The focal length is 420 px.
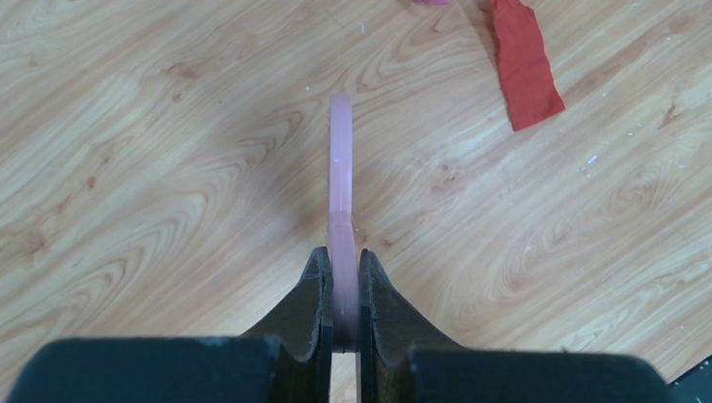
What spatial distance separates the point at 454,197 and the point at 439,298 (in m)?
0.09

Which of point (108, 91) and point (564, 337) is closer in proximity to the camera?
point (108, 91)

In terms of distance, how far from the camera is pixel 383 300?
96 mm

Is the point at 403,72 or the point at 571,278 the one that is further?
the point at 571,278

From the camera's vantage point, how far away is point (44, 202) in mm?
326

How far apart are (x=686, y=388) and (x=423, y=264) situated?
0.877 feet

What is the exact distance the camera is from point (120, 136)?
1.067 ft

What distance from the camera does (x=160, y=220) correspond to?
0.33 meters

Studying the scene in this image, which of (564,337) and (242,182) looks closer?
(242,182)

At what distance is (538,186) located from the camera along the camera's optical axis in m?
0.35

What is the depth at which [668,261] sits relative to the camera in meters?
0.36

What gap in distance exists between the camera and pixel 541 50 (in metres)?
0.34

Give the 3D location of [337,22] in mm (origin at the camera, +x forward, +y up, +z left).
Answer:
(328, 140, 15)

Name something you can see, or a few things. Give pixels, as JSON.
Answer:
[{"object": "pale pink hand brush", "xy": [340, 158]}]

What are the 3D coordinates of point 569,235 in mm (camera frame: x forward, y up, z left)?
(355, -29, -181)

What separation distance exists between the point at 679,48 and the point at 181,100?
0.41m

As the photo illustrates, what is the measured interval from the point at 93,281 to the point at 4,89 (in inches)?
6.41

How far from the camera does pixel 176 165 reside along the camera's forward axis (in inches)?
13.00
